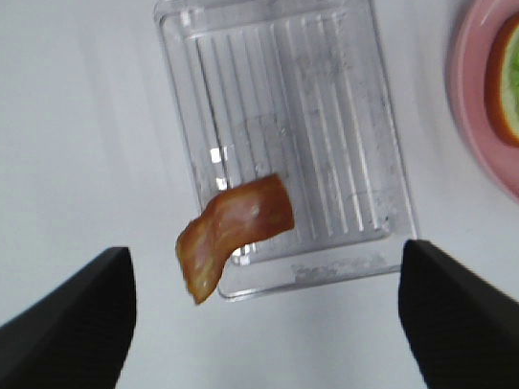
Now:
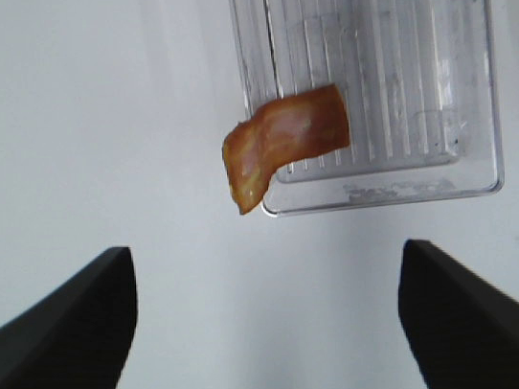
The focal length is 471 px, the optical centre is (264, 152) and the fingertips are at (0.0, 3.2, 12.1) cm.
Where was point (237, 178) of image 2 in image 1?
[191, 272]
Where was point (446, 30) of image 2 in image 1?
[367, 124]
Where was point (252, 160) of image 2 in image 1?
[204, 252]
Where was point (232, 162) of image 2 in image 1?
[185, 259]
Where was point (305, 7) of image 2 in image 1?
[246, 109]
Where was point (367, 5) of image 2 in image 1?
[298, 106]
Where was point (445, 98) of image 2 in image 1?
[373, 181]
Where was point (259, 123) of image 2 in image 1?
[210, 216]
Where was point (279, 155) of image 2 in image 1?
[231, 241]
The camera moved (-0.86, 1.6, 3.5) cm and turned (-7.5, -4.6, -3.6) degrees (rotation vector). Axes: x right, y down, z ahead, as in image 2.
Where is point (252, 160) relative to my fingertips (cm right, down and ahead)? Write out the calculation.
In image 1: (204, 252)
Lens distortion: small
With the camera's turn undone = (204, 252) rotated by (7.5, 4.6, 3.6) degrees = (239, 186)
Disparity in y = 186 - 160 = 26 px
Pixels from centre = 186 - 152 = 34 px
Depth = (focal length · move down - pixels from centre · move ahead) / disparity = (471 · 1.6 - 34 · 3.5) / 26 = (753.6 - 119) / 26 = 634.6 / 26 = 24.4 cm
Right of the camera = (x - centre x) · depth / focal length = (252 - 264) · 24.4 / 471 = -0.6 cm
Down from the camera = (y - centre y) · depth / focal length = (160 - 152) · 24.4 / 471 = 0.4 cm
From the fingertips = (right, down, depth) - fingertips = (-0.6, 0.4, 24.4) - (0.0, 3.2, 12.1) = (-0.6, -2.8, 12.3) cm
Between the fingers? no
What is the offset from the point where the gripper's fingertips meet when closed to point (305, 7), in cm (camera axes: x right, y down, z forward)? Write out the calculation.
In image 1: (246, 109)
Lens distortion: small
With the camera's turn undone = (246, 109) rotated by (7.5, 4.6, 3.6) degrees = (289, 46)
Disparity in y = 46 - 7 = 39 px
Pixels from centre = 46 - 152 = -106 px
Depth = (focal length · move down - pixels from centre · move ahead) / disparity = (471 · 1.6 - (-106) · 3.5) / 39 = (753.6 - (-371)) / 39 = 1124.6 / 39 = 28.8 cm
Right of the camera = (x - centre x) · depth / focal length = (305 - 264) · 28.8 / 471 = 2.5 cm
Down from the camera = (y - centre y) · depth / focal length = (7 - 152) · 28.8 / 471 = -8.9 cm
From the fingertips = (right, down, depth) - fingertips = (2.5, -8.9, 28.8) - (0.0, 3.2, 12.1) = (2.5, -12.1, 16.7) cm
Between the fingers? no
